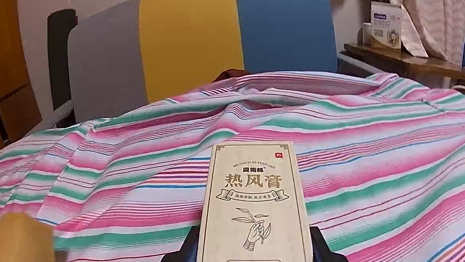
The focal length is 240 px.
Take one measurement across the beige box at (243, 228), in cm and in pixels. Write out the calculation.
True size ≈ 5.1 cm
Edge pixels: (200, 229), (308, 228)
Size in pixels = √((308 - 200)² + (229 - 228)²) = 108 px
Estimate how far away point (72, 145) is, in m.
0.34
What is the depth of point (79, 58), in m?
0.74
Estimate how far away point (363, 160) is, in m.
0.26
